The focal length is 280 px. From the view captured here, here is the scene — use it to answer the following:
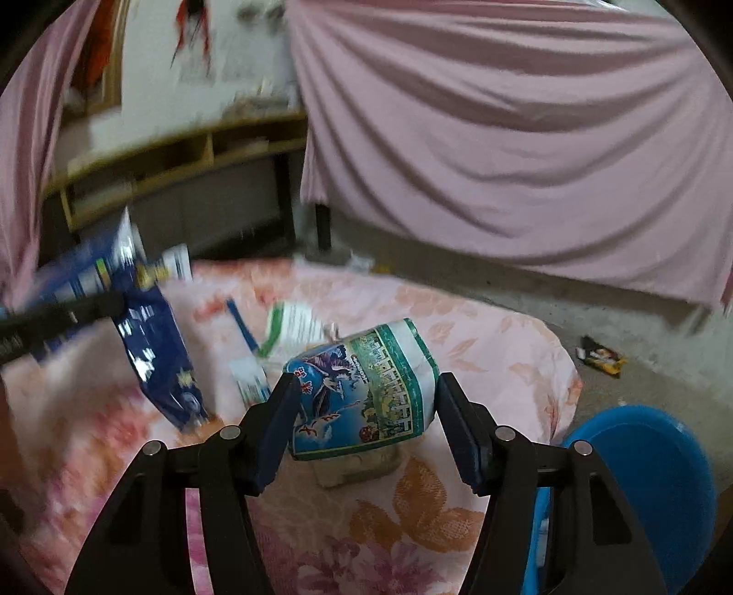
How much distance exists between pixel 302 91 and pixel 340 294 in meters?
1.076

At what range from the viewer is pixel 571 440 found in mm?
171

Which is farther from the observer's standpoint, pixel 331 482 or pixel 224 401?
pixel 224 401

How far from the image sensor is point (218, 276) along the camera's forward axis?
305 millimetres

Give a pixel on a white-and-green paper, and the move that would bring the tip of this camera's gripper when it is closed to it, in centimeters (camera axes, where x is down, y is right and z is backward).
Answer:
[293, 325], offset (-1.9, -5.9, -10.2)

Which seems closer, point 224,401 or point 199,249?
point 224,401

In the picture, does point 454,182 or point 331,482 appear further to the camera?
point 454,182

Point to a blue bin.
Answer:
(651, 481)

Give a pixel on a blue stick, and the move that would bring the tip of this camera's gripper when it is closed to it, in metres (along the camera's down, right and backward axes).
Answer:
[241,325], offset (-0.018, -0.111, -0.107)

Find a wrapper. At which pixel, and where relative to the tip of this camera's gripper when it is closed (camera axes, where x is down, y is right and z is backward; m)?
(600, 357), offset (0.159, 0.883, -0.631)

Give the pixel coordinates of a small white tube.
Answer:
[250,380]

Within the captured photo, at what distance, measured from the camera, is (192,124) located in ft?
2.803

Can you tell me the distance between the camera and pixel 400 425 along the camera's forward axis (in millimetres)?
109

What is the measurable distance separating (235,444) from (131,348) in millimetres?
102

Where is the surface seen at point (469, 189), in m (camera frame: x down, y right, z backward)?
(-0.373, 0.341, -0.806)

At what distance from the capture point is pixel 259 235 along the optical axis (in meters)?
1.371

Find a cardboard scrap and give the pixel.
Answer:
[358, 467]

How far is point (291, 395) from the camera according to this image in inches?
3.92

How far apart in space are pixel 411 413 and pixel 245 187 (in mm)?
1426

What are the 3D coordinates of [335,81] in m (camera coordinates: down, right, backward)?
(-0.846, -0.106, -0.815)

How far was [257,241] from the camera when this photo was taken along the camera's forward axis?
137.7cm

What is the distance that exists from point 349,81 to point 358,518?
115.5 centimetres

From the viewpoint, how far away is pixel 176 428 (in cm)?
13.6
